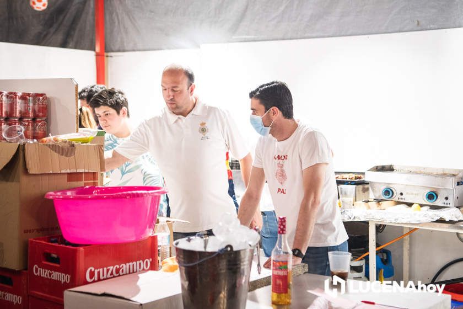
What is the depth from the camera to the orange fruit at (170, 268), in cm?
202.7
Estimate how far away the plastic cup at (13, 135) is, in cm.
237.5
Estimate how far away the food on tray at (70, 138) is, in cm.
228.3
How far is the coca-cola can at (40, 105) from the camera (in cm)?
253.7
